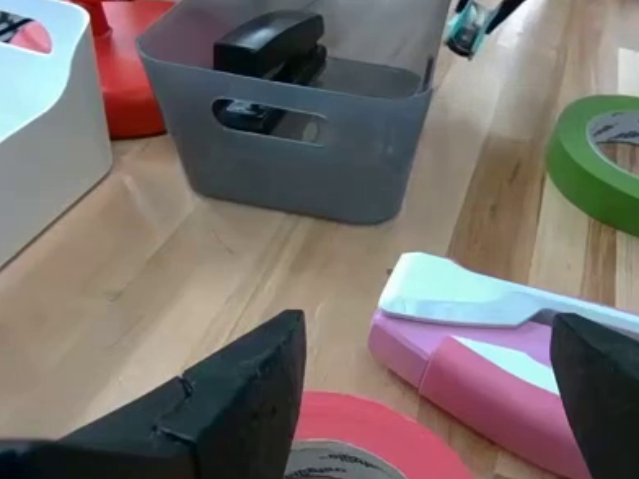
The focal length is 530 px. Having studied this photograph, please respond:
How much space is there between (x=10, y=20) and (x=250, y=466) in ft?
1.10

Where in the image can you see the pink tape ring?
(367, 478)

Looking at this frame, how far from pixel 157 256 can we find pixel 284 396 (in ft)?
0.65

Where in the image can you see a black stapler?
[269,41]

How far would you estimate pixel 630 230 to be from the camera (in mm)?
285

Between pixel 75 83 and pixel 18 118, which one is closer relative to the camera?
pixel 75 83

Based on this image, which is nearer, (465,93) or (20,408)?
(20,408)

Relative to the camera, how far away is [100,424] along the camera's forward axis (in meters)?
0.07

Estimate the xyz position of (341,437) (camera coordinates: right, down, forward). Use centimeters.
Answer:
(0.8, 6.8, 17.9)

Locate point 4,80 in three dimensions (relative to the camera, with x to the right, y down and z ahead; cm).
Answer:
(-17.8, -9.0, 32.5)

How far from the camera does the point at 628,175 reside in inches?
11.22

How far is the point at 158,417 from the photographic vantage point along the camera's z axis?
0.07 meters

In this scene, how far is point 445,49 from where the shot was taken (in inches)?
17.27

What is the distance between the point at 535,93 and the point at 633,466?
1.234 feet

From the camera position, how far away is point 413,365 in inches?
7.96

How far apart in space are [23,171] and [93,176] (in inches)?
1.93

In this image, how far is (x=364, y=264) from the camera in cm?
26.9

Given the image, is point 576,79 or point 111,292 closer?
point 111,292

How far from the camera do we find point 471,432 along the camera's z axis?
204 millimetres
